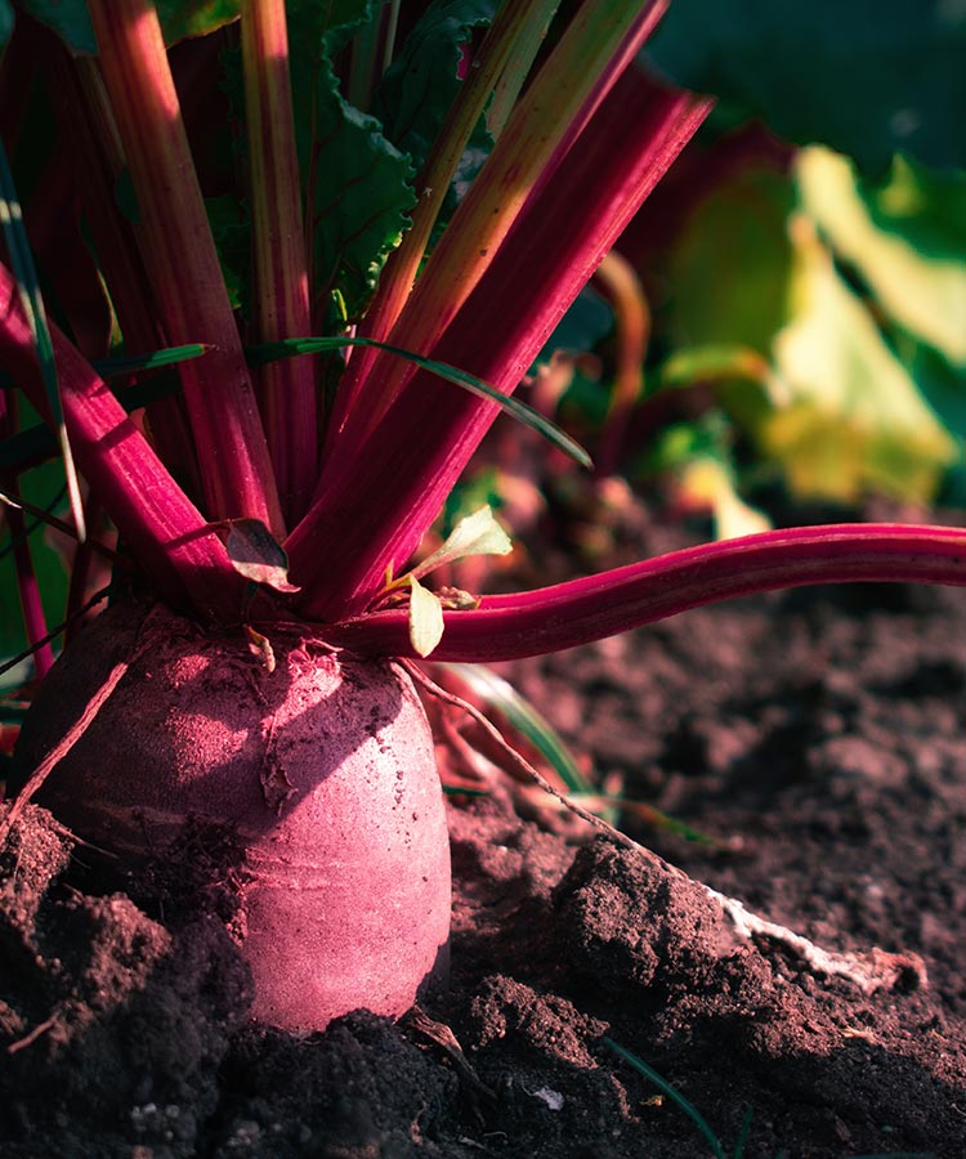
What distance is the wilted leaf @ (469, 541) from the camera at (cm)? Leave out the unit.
36.0
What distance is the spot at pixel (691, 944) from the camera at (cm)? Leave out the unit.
37.2
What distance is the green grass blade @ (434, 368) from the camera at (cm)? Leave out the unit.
32.5
